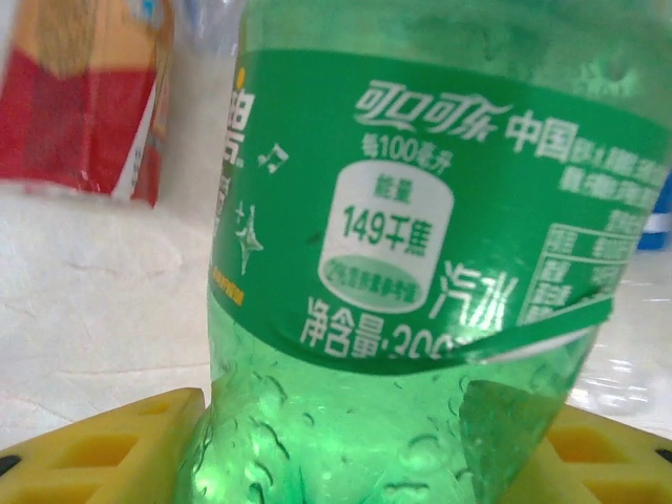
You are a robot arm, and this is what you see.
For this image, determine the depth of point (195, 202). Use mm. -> 212 millimetres
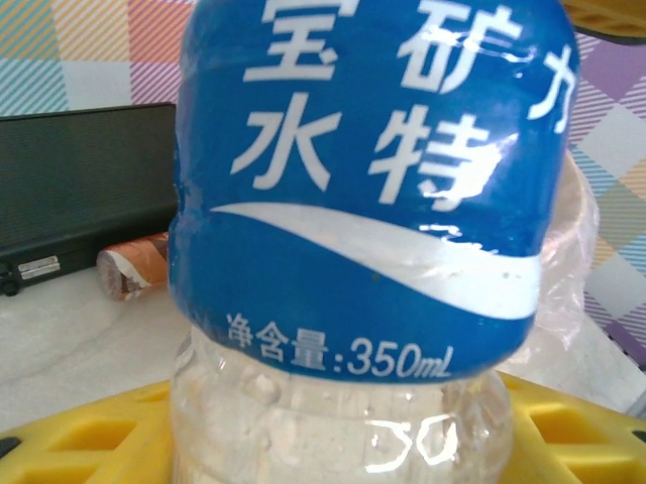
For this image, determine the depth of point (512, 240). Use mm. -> 62 millimetres
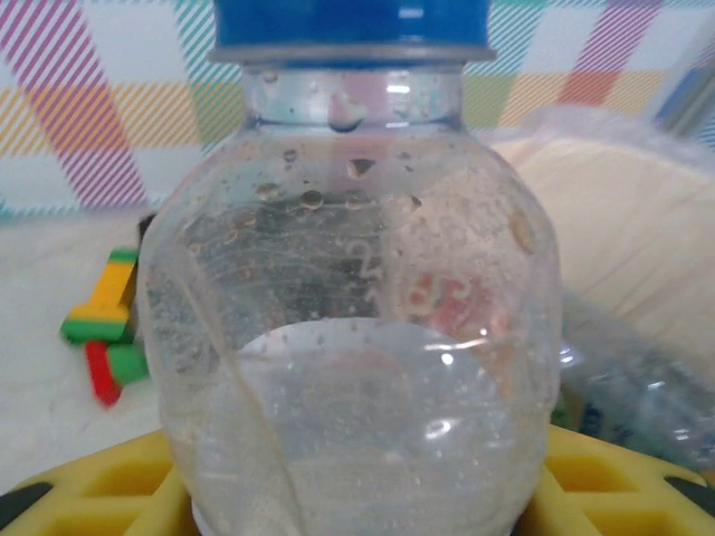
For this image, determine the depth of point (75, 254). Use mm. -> 547 millimetres
